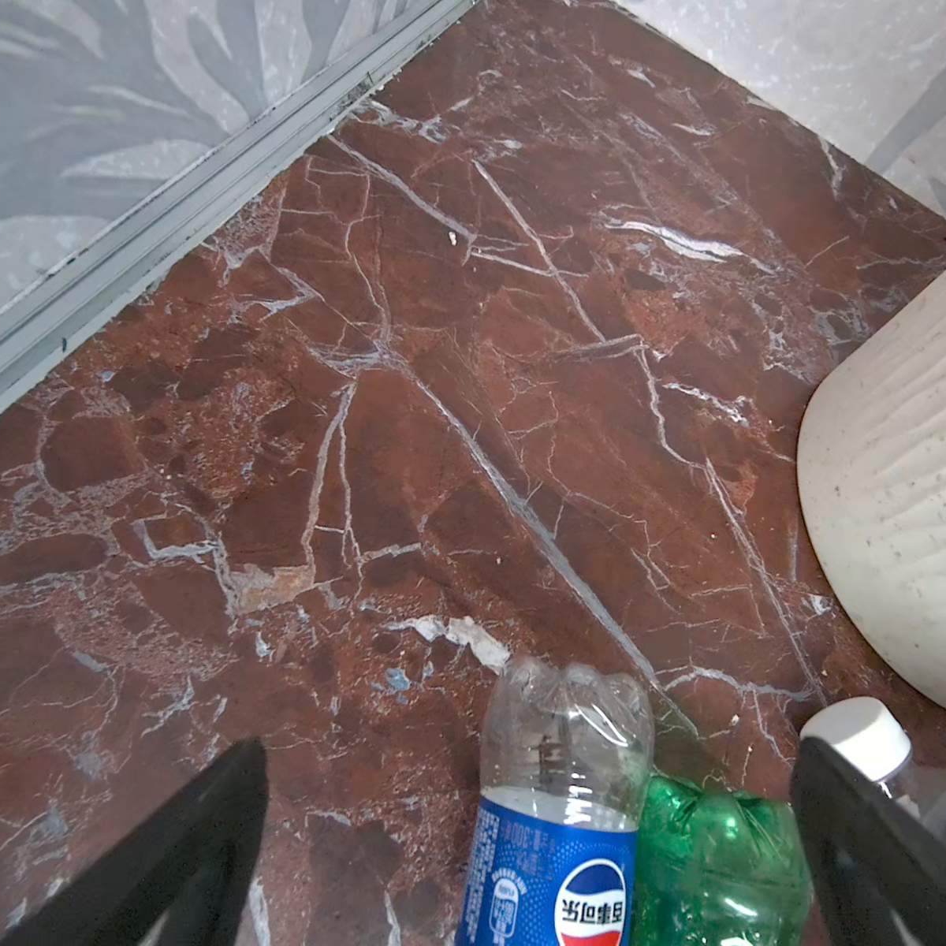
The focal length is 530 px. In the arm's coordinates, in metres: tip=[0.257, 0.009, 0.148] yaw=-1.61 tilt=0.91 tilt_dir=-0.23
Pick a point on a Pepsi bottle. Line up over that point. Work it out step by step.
Pepsi bottle: pixel (568, 737)
Where the gripper would land: (437, 747)
Gap right in the picture ≈ 0.037 m
Gap up in the picture ≈ 0.004 m
Picture right, in the arm's axes = (cos(yaw), sin(yaw)) = (cos(-1.61), sin(-1.61)) = (-0.039, -0.999)
Picture up, in the arm's axes = (-sin(yaw), cos(yaw)) = (0.999, -0.039)
Move = gap right · picture right + gap up · picture up = 0.037 · (-0.039, -0.999) + 0.004 · (0.999, -0.039) = (0.003, -0.037) m
Goal = tip + move = (0.257, 0.009) + (0.003, -0.037) = (0.260, -0.028) m
Length of the move = √(0.003² + (-0.037)²) = 0.037 m
Lined up before the move (within 0.02 m)? 0.037 ≥ 0.02, so no
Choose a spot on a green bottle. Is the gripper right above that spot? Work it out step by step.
Green bottle: pixel (721, 869)
Where the gripper would land: (437, 747)
Gap right in the picture ≈ 0.091 m
Gap up in the picture ≈ -0.033 m
Picture right, in the arm's axes = (cos(yaw), sin(yaw)) = (cos(-1.61), sin(-1.61)) = (-0.039, -0.999)
Picture up, in the arm's axes = (-sin(yaw), cos(yaw)) = (0.999, -0.039)
Move = gap right · picture right + gap up · picture up = 0.091 · (-0.039, -0.999) + (-0.033) · (0.999, -0.039) = (-0.037, -0.090) m
Goal = tip + move = (0.257, 0.009) + (-0.037, -0.090) = (0.220, -0.081) m
Length of the move = √((-0.037)² + (-0.090)²) = 0.097 m
Lined up (within 0.02 m)? 0.097 ≥ 0.02, so no
